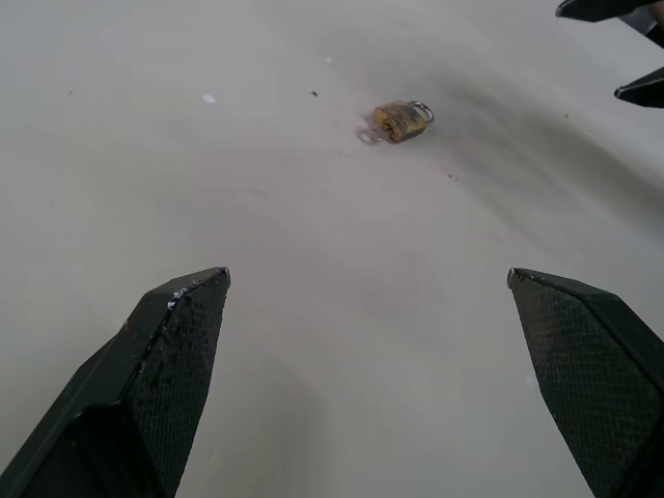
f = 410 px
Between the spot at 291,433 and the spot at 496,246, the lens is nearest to the spot at 291,433.
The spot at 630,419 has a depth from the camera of six centimetres.
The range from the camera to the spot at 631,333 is six centimetres.
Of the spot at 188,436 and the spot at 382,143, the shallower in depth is the spot at 188,436.
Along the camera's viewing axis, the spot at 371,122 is twenty-three centimetres out.
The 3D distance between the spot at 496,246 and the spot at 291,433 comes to fifteen centimetres.
